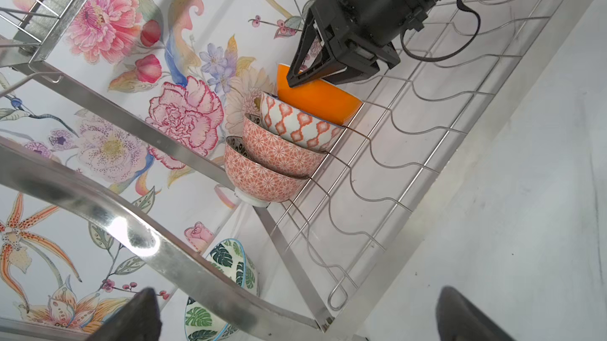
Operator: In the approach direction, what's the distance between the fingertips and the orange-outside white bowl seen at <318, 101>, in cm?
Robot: 23.1 cm.
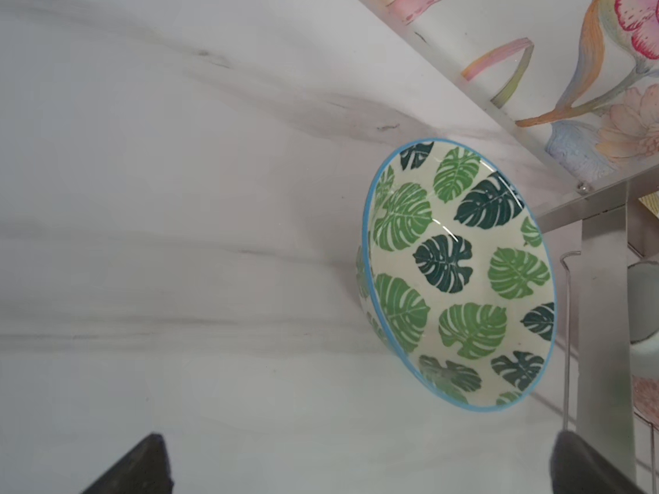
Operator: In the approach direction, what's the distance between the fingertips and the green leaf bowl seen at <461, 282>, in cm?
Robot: 13.6 cm.
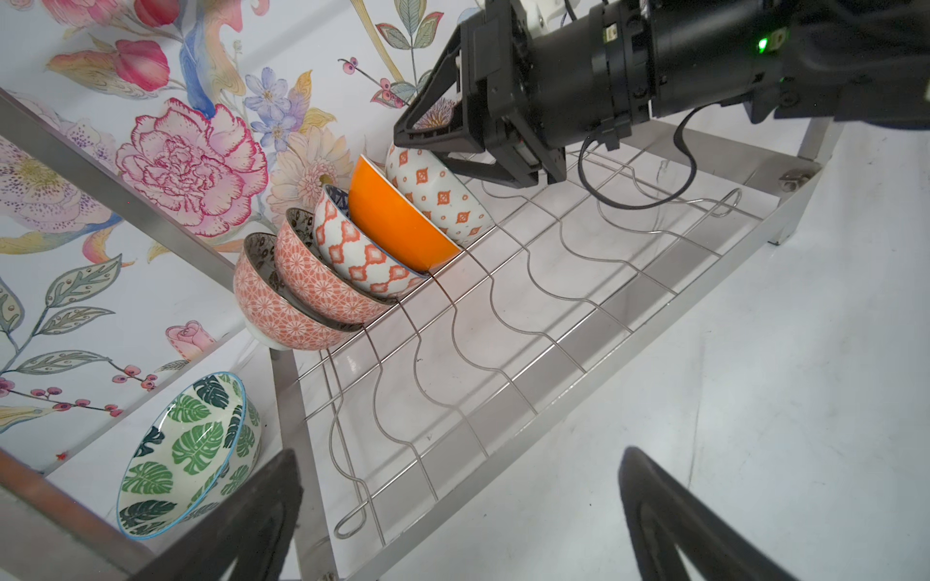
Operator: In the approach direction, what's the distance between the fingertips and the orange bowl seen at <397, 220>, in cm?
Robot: 17.1 cm.
